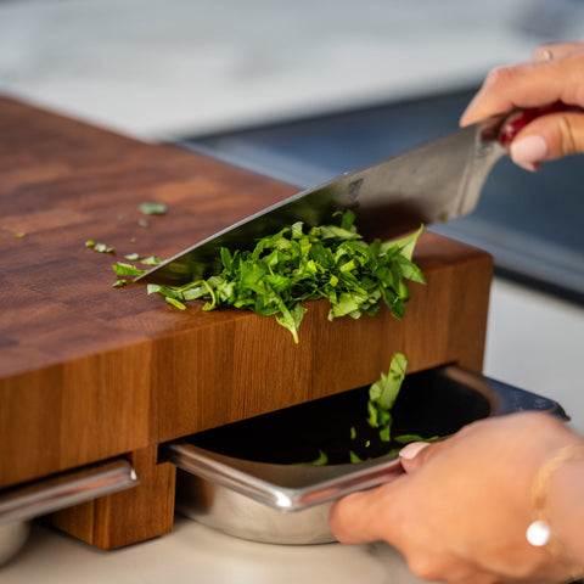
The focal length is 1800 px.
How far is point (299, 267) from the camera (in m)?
0.837
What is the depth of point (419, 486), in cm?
72.9
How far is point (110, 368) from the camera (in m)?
0.781
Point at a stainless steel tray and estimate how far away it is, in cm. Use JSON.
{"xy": [314, 487], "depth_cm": 77.7}
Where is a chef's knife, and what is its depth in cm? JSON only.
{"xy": [374, 195], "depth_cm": 90.2}
